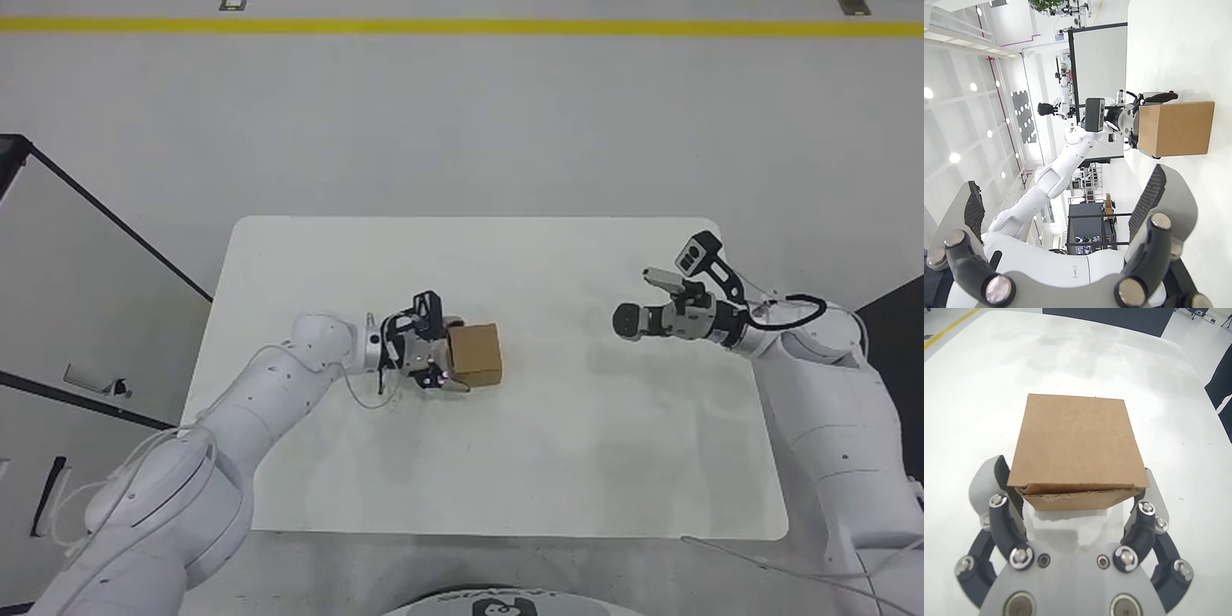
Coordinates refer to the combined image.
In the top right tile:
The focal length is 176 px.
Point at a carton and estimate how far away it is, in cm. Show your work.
Location: (1177, 127)
Edges: (1138, 131), (1211, 127)
Size in pixels = sqrt((1211 - 1138)**2 + (131 - 127)**2) = 73 px
Actual size ~ 11.3 cm
Distance = focal length * actual size / size in pixels = 176 * 11.3 / 73 = 27.2 cm
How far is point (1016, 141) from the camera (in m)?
7.158
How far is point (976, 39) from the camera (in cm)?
458.6
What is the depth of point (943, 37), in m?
3.745
